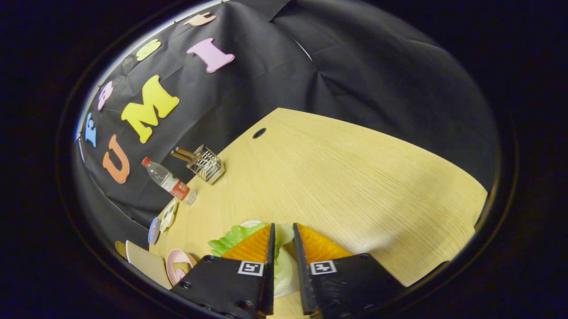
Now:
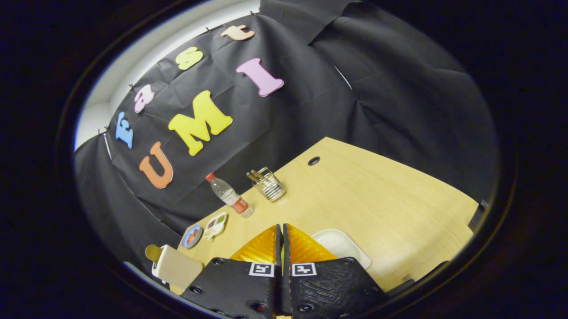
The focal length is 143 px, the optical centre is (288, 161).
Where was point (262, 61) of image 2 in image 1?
[214, 40]
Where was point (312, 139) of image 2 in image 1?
[265, 112]
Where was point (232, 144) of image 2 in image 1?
[180, 125]
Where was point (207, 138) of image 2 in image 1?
[155, 122]
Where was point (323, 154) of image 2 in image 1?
[271, 125]
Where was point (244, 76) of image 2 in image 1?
[194, 56]
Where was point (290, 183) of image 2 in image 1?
[232, 161]
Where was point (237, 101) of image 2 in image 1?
[185, 81]
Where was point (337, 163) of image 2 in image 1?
[283, 133]
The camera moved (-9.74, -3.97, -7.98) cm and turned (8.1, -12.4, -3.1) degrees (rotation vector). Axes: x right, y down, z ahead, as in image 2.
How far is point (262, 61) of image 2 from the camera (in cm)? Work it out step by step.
Match in image 1: (214, 40)
Lens distortion: too large to triangulate
Depth ≈ 64.7 cm
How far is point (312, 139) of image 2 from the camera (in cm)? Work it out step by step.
Match in image 1: (265, 112)
Lens distortion: too large to triangulate
Depth ≈ 86.9 cm
